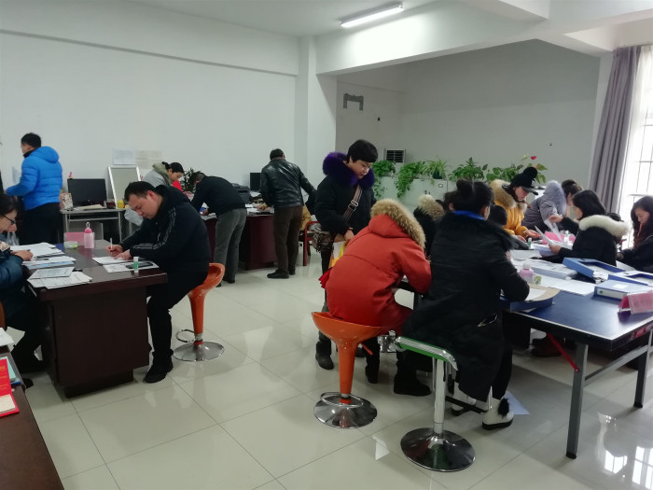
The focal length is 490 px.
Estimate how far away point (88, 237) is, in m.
3.773
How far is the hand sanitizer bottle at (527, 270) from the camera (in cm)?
299.7
